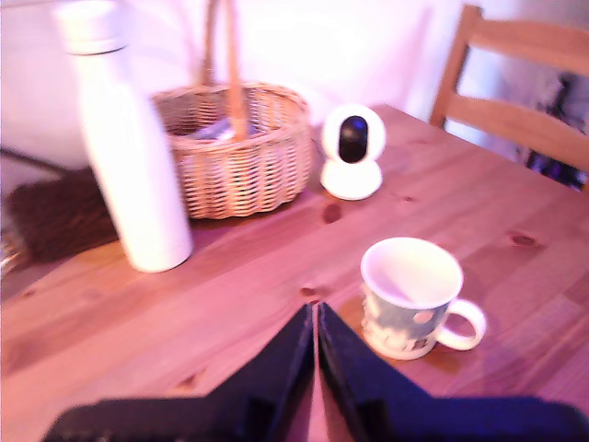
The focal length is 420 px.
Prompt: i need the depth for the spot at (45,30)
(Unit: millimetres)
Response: 494 millimetres

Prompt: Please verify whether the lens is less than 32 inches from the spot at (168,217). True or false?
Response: True

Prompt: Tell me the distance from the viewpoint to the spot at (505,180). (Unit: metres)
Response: 0.583 metres

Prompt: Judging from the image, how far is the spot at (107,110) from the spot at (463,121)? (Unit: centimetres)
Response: 69.5 centimetres

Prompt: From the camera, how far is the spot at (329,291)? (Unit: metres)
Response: 0.416 metres

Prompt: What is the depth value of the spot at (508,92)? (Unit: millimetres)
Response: 1010 millimetres

